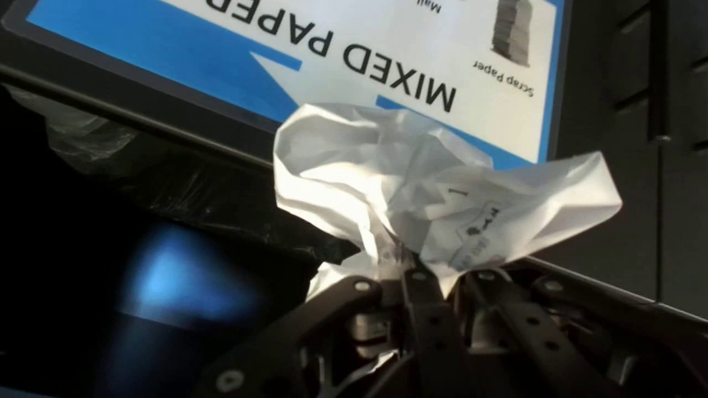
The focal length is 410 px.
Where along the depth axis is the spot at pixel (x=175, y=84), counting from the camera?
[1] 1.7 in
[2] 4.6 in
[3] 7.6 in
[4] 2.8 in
3

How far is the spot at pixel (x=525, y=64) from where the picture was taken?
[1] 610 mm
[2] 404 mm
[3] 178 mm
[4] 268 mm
4

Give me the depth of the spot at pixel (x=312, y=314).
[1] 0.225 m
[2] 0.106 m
2

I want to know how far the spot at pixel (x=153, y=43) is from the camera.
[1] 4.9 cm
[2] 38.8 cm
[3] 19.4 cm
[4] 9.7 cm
3

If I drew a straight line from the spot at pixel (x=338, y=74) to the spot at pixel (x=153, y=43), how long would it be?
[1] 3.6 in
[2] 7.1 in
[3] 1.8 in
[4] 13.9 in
1

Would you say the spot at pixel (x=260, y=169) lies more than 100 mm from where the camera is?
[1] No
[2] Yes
2

